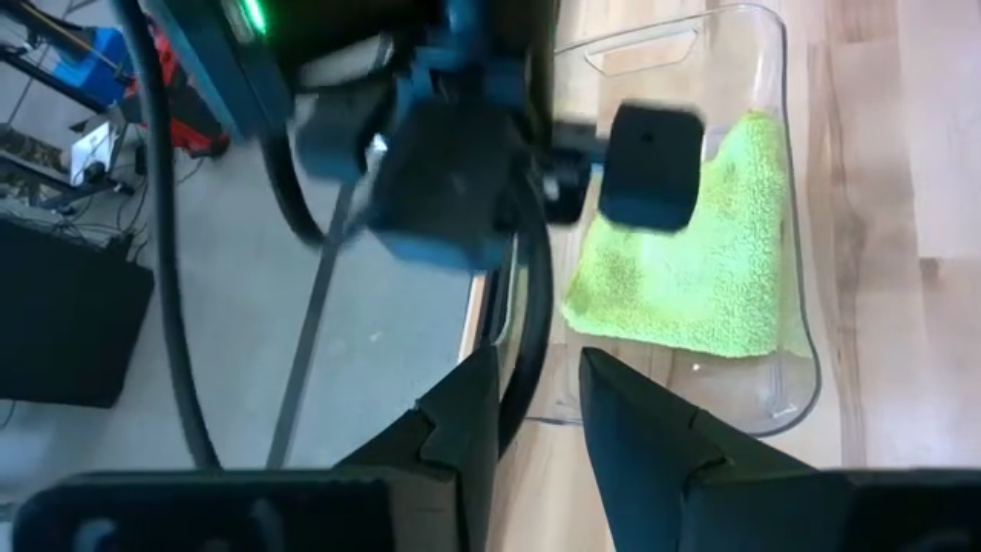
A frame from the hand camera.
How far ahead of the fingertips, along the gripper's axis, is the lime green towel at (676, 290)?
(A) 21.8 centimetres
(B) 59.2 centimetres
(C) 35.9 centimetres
A
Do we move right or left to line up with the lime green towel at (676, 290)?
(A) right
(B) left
A
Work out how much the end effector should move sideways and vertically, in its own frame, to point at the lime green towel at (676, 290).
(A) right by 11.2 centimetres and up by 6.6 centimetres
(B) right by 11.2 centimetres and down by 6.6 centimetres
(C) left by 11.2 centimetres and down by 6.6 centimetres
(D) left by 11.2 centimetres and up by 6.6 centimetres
B
